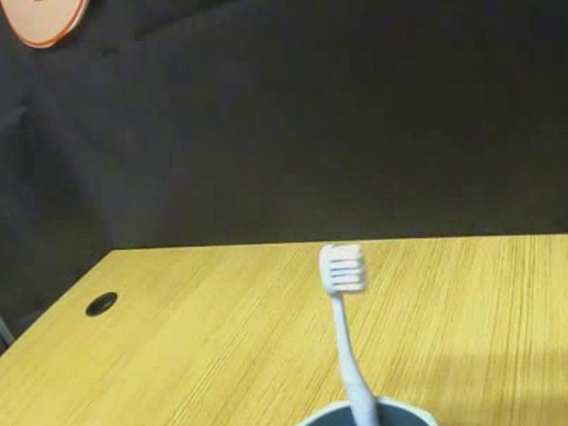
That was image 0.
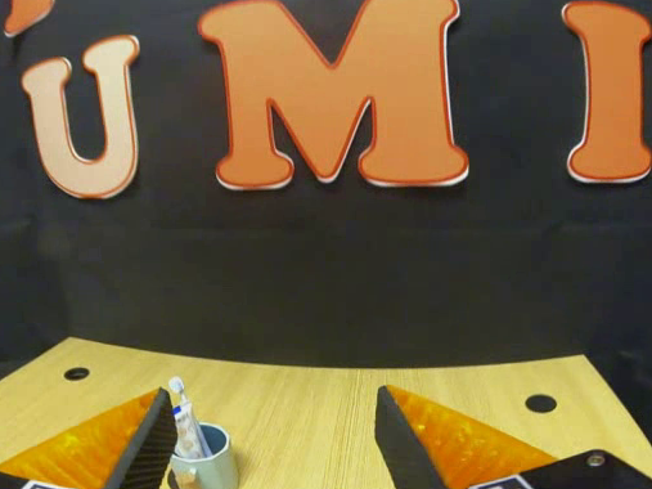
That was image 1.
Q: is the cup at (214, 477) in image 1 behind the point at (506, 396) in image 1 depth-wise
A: no
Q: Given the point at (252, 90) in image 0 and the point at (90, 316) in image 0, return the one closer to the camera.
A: point at (252, 90) in image 0
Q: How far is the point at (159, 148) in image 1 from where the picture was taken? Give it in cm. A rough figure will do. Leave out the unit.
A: 59
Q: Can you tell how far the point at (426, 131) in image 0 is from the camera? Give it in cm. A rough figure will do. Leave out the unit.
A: 36
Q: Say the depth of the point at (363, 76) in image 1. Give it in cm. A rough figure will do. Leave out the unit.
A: 50
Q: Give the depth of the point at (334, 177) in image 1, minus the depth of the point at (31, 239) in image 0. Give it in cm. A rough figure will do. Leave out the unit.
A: -19
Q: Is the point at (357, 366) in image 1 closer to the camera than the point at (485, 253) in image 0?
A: no
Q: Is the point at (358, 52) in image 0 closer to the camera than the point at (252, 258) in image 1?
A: yes
